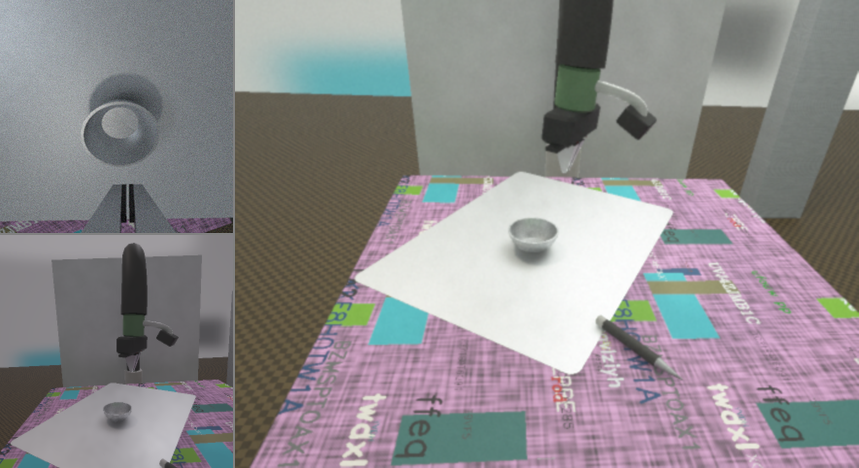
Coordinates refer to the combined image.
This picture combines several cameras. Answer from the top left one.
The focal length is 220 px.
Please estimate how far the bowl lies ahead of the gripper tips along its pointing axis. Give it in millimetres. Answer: 145 millimetres
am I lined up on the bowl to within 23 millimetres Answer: No
